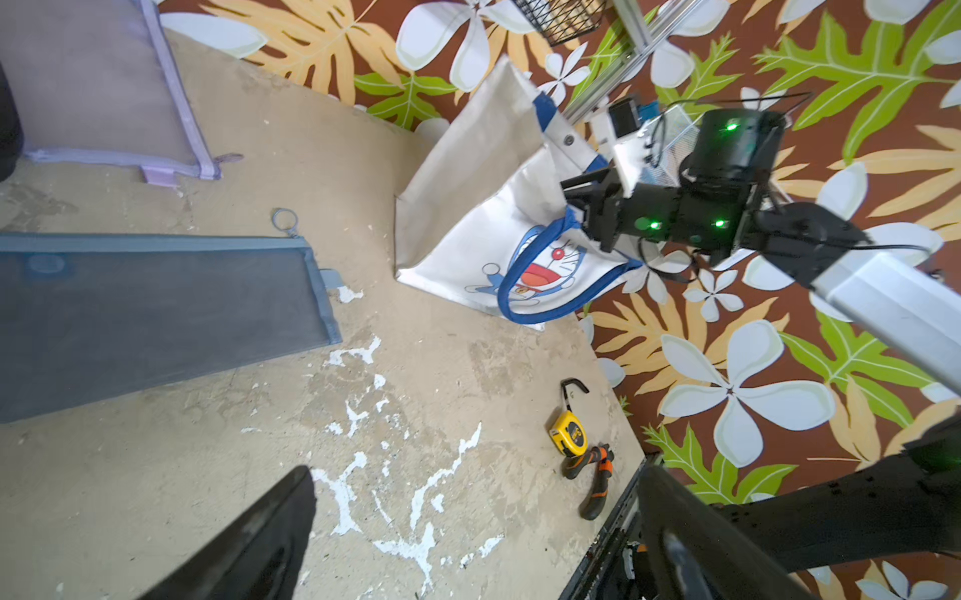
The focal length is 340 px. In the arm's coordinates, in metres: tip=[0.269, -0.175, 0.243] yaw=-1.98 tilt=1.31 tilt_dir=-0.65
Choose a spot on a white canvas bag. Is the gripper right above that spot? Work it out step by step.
White canvas bag: pixel (468, 208)
Where the gripper would land: (247, 568)
Offset right in the picture ≈ 0.064 m
Offset up in the picture ≈ 0.296 m
Picture right, in the arm's axes = (cos(yaw), sin(yaw)) = (cos(-1.98), sin(-1.98)) = (-0.398, -0.917)
Picture up, in the arm's axes = (-sin(yaw), cos(yaw)) = (0.917, -0.398)
Move = offset right * picture right + offset up * picture up = 0.064 * (-0.398, -0.917) + 0.296 * (0.917, -0.398) = (0.246, -0.176) m
Target = tip + move = (0.269, -0.175) + (0.246, -0.176) = (0.515, -0.351) m
Distance to move = sqrt(0.246^2 + (-0.176)^2) = 0.302 m
Lined up (within 0.02 m)? 0.302 >= 0.02, so no
